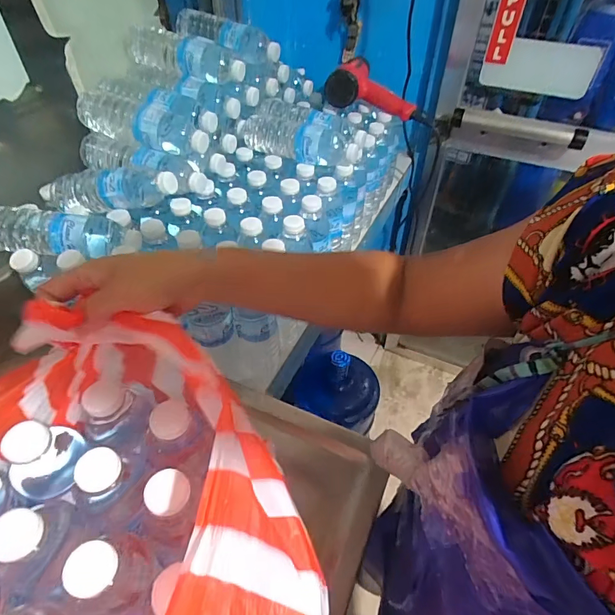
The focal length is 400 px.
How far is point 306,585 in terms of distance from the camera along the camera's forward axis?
0.841 ft

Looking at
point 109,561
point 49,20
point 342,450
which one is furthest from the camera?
point 49,20

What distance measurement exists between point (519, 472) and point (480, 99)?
5.914ft

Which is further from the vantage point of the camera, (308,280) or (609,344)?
(308,280)

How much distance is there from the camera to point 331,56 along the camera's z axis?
1.077 m

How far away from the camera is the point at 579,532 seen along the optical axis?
0.603ft

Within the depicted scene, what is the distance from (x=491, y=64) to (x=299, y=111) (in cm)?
51.4

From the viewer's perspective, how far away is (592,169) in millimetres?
257

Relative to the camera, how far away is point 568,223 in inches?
9.66

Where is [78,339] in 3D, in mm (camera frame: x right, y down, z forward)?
(-177, 24, 316)

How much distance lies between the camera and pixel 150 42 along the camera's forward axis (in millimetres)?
684

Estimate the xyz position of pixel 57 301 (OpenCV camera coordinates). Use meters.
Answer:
(-0.194, -0.005, 0.316)

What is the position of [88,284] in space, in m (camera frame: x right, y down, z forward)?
(-0.172, -0.019, 0.319)

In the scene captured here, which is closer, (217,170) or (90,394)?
(90,394)

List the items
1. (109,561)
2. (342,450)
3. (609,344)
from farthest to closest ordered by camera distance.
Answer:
(342,450), (109,561), (609,344)

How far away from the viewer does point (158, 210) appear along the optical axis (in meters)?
0.655

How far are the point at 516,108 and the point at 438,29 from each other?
77.5 cm

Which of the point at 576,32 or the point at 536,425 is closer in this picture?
the point at 536,425

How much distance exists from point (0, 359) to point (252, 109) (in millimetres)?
581

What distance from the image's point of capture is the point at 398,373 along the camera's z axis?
5.152ft

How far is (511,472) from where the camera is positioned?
0.792ft

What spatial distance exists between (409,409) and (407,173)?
908 millimetres

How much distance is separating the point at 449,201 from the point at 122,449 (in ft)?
6.529
